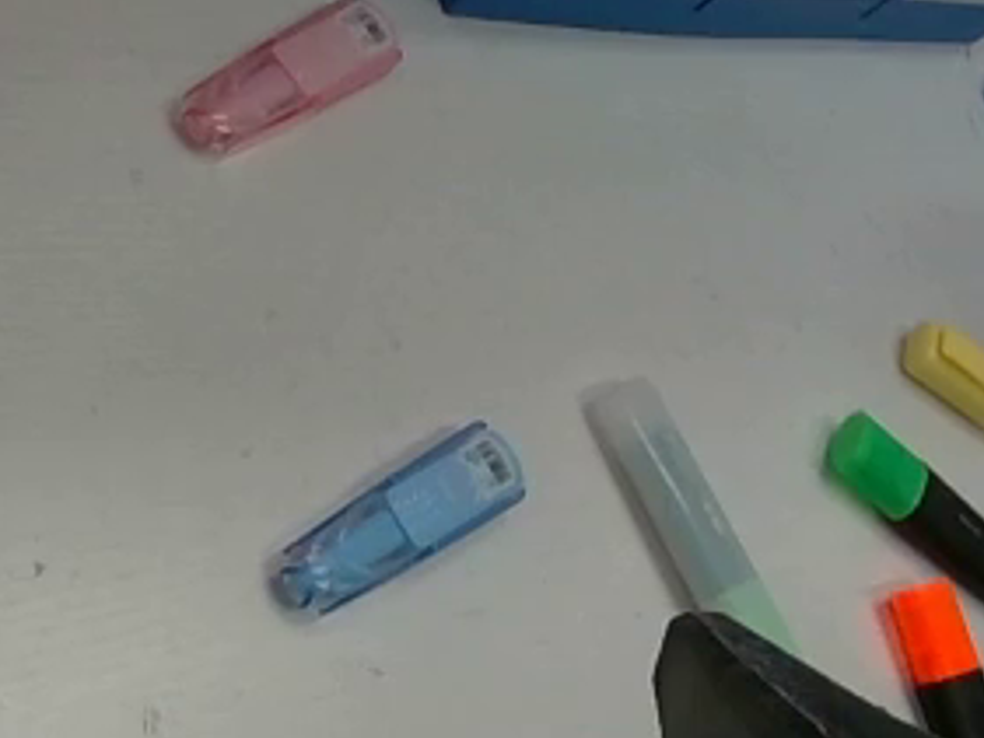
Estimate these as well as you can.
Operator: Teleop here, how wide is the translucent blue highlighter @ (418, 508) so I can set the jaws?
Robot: It's about 2.4 centimetres across.
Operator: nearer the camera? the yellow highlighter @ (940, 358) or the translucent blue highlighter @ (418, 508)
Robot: The translucent blue highlighter.
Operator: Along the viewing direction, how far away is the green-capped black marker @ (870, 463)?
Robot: The depth is 47.4 centimetres.
